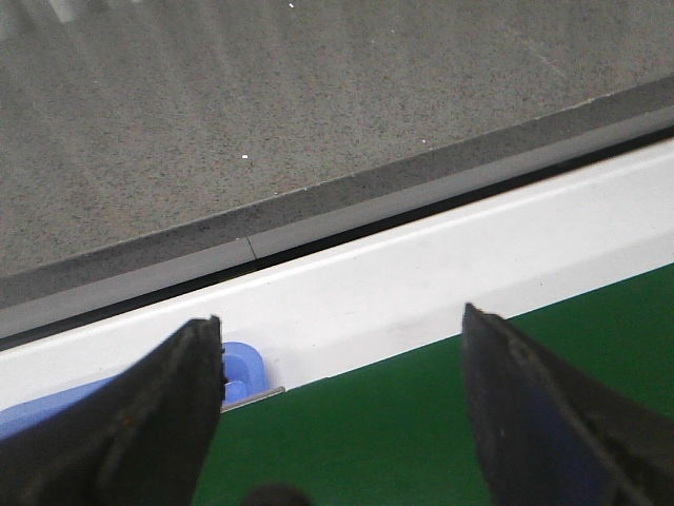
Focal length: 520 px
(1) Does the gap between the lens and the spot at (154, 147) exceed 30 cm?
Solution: yes
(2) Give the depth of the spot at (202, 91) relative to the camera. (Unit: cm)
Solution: 67.9 cm
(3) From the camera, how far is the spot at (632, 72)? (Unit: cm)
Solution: 54.4 cm
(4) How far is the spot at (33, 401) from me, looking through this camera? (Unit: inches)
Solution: 18.1 in
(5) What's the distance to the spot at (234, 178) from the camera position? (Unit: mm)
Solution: 538 mm
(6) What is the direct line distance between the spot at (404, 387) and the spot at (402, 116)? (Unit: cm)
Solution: 30.5 cm
